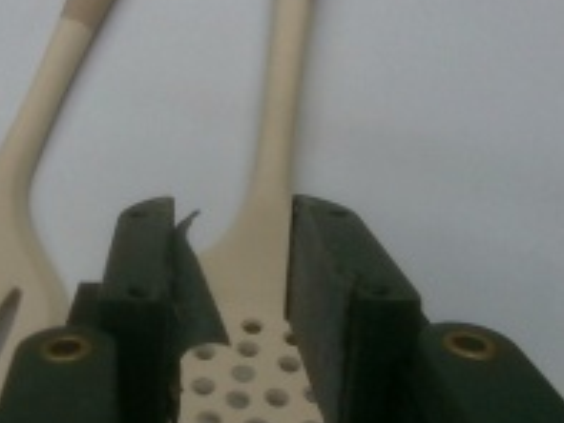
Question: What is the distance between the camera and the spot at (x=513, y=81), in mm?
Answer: 251 millimeters, roughly.

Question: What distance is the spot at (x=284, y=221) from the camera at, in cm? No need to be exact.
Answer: Maybe 21 centimeters.

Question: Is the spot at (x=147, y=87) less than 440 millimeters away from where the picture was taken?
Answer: Yes

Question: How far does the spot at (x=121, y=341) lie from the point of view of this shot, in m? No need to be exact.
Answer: The camera is 0.07 meters from the spot at (x=121, y=341).

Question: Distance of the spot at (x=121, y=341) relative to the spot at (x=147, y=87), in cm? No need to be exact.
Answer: Around 19 centimeters.

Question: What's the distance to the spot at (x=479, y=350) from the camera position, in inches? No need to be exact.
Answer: The spot at (x=479, y=350) sits about 3 inches away.

